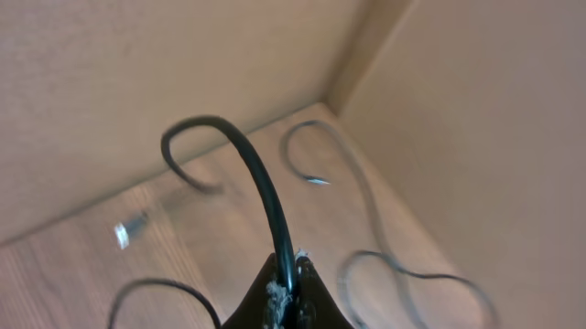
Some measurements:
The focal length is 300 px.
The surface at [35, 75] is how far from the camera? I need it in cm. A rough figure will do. around 26cm
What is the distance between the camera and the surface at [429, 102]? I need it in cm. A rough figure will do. around 44cm
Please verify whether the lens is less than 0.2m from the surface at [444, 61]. nope
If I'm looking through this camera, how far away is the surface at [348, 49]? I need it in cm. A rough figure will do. around 52cm
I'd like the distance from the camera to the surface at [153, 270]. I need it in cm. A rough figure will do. around 43cm
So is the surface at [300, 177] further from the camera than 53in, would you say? nope
